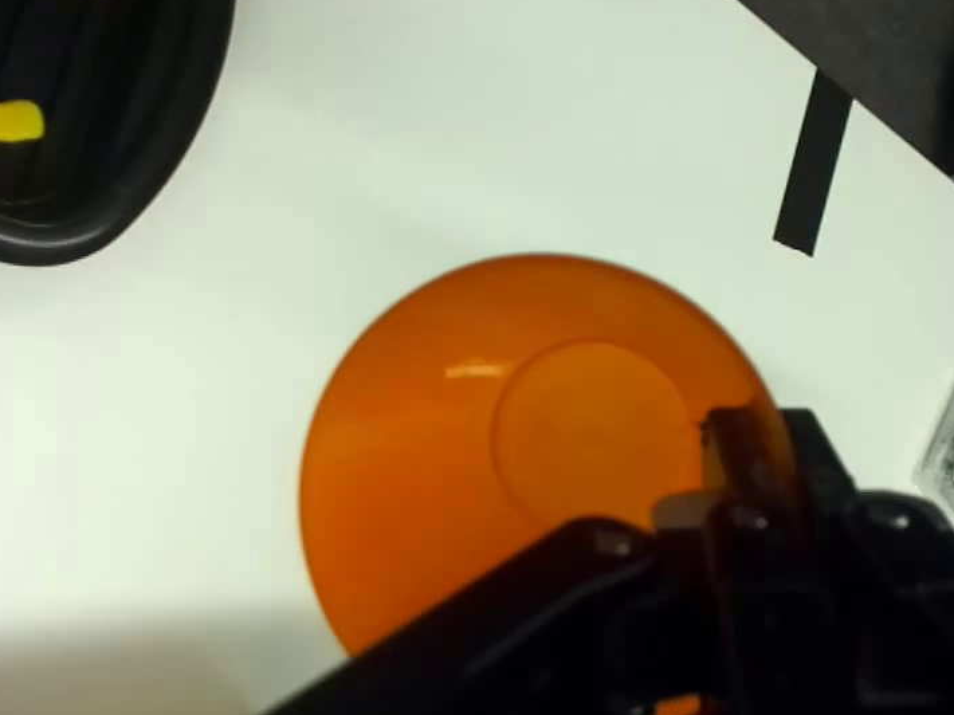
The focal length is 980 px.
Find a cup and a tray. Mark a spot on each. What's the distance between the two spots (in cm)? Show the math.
Cup: pixel (463, 454), depth: about 18.7 cm
Tray: pixel (154, 130), depth: about 33.1 cm
Gap in the image plane: about 15.2 cm
Depth gap = 33.1 - 18.7 = 14.4 cm
Total distance = sqrt(gap in the image plane^2 + depth gap^2) = sqrt(15.2^2 + 14.4^2) = 20.9 cm
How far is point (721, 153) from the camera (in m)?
0.57
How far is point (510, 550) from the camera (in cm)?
18.5
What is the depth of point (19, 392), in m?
0.34
